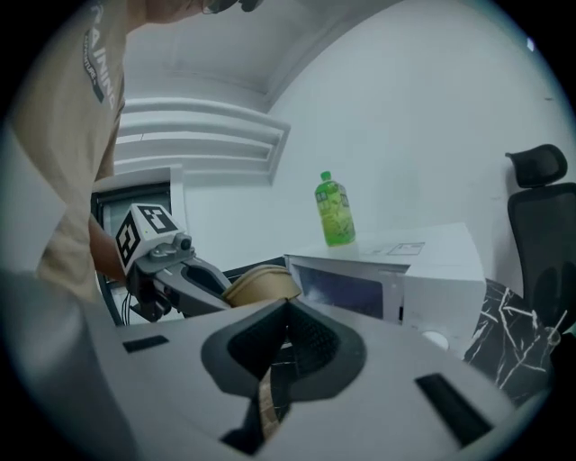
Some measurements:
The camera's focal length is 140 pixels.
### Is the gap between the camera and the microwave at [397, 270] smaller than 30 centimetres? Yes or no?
Yes.

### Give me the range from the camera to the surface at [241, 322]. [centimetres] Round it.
7 centimetres.

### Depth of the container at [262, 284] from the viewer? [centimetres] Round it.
15 centimetres.

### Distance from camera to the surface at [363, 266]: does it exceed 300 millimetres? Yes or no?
No.

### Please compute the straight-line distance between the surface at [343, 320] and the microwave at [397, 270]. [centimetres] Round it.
12 centimetres.

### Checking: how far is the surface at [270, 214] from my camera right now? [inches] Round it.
58 inches.

